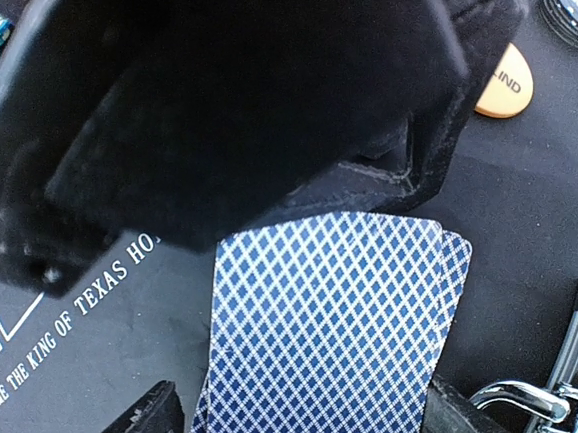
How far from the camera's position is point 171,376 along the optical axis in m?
0.11

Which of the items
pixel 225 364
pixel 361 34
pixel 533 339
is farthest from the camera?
pixel 533 339

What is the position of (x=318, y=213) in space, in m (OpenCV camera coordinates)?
(0.007, -0.001, 0.084)

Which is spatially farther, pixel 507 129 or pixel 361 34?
pixel 507 129

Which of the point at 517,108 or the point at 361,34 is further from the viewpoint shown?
the point at 517,108

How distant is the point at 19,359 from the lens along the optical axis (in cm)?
11.1

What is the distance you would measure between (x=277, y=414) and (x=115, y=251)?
0.08 m

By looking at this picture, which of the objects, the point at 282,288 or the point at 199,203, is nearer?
the point at 199,203

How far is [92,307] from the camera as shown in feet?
0.38

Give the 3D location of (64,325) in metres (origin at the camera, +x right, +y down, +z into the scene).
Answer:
(-0.092, 0.044, 0.113)

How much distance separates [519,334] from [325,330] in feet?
0.27

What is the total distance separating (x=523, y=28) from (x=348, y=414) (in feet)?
0.61

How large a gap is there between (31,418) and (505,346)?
205mm

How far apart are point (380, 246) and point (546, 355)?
0.310 feet

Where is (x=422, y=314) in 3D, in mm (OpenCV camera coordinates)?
(35, 26, 83)

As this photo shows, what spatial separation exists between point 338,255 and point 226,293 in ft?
0.10

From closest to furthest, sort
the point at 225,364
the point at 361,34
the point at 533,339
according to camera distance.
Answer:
the point at 361,34, the point at 225,364, the point at 533,339

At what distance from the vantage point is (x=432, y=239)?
0.09 meters

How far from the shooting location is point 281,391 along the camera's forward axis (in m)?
0.08

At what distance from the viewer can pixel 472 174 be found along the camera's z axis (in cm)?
11.5

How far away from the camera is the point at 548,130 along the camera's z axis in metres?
0.12

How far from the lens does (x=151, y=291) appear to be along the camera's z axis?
0.11m

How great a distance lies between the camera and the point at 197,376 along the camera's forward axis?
109 mm
